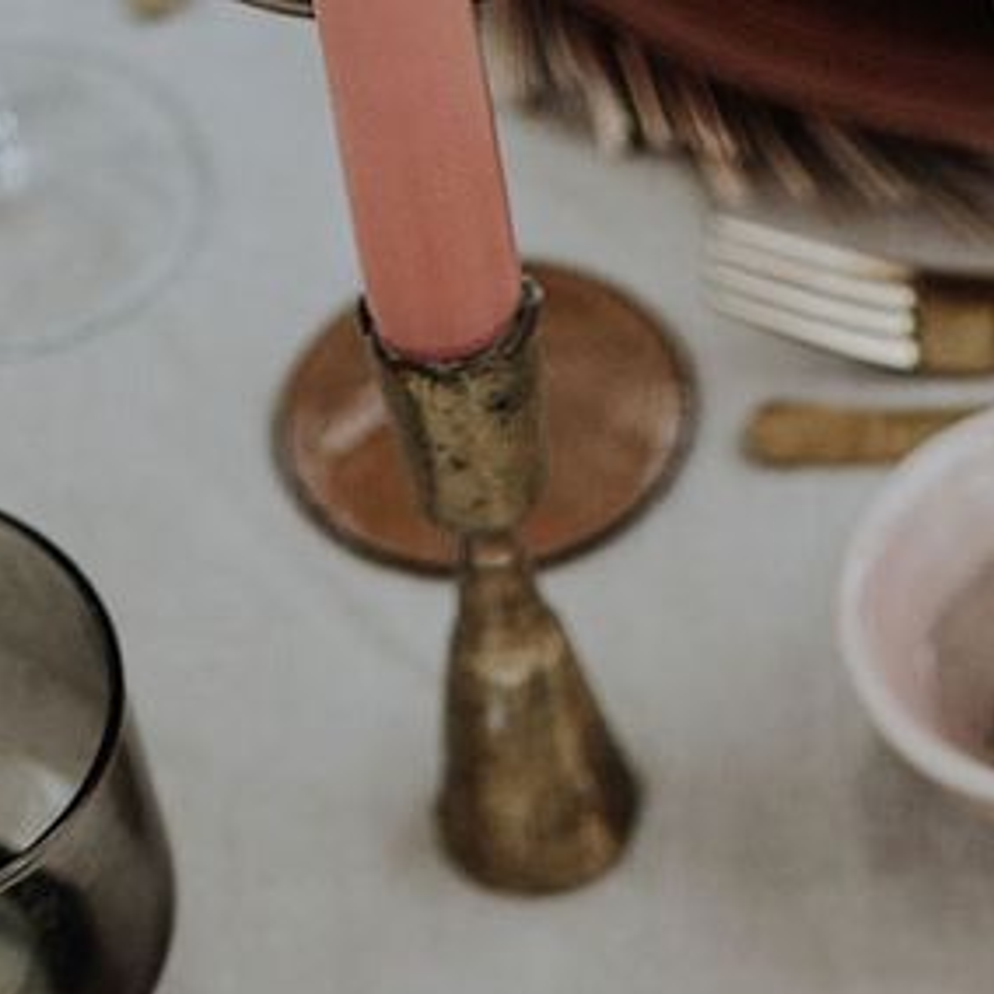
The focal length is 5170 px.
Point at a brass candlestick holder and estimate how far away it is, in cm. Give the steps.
Location: (505, 631)
Endpoints: (456, 358), (554, 890)
Apparent size = √((554 - 456)² + (890 - 358)²) = 541 px
Real size ≈ 9.3 cm
Depth = focal length × real size / apparent size = 5170 × 9.3 / 541 = 88.9 cm
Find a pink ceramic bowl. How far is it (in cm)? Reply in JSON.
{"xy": [988, 610], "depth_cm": 92.0}
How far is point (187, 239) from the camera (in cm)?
99.9
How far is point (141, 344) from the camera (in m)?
0.988
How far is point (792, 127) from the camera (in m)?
1.000
